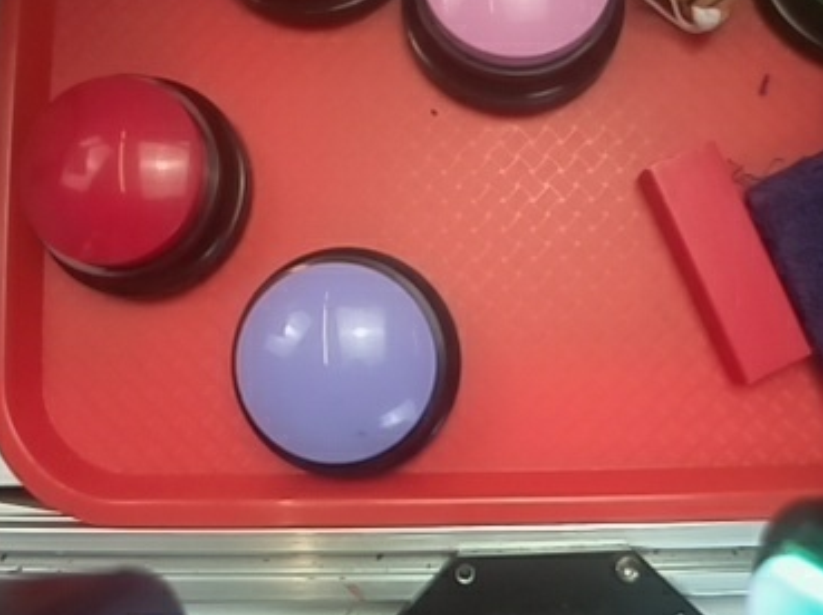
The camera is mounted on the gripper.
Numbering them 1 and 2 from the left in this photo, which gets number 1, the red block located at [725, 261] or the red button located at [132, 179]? the red button
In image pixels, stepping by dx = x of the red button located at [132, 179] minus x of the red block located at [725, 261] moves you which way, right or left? left
